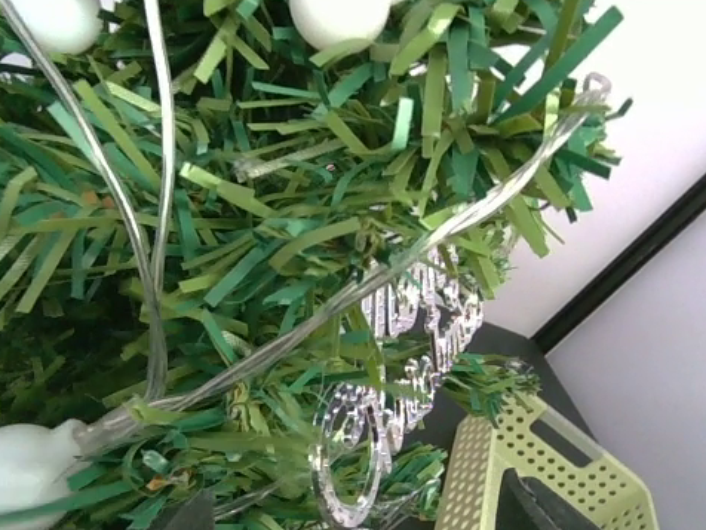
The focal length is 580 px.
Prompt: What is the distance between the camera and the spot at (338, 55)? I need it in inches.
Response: 3.6 inches

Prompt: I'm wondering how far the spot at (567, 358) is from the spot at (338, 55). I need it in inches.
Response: 38.4 inches

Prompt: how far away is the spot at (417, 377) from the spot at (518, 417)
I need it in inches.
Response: 21.2 inches

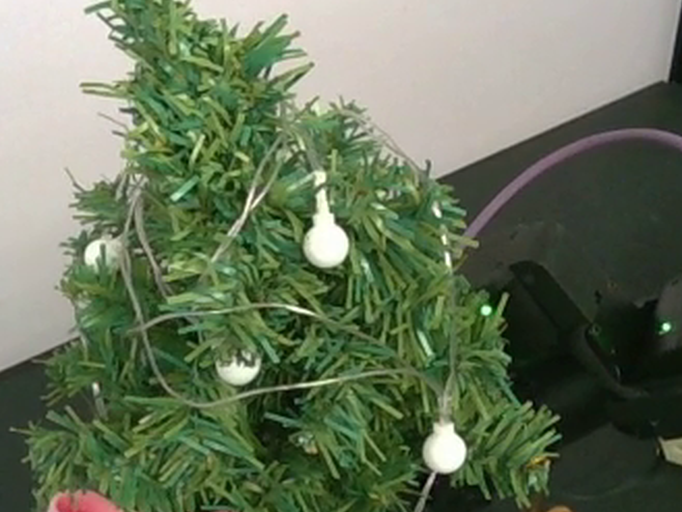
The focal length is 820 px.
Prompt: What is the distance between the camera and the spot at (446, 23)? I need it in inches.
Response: 32.2 inches

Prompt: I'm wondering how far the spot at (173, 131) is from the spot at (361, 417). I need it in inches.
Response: 4.5 inches

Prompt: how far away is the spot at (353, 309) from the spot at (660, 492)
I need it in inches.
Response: 15.3 inches

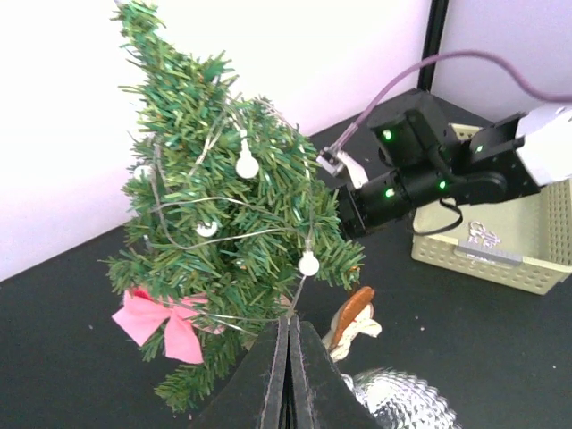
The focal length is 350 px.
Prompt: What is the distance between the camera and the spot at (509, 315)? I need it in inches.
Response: 19.3 inches

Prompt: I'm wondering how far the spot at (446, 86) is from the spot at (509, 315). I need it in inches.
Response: 26.1 inches

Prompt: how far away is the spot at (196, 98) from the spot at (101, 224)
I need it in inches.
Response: 22.7 inches

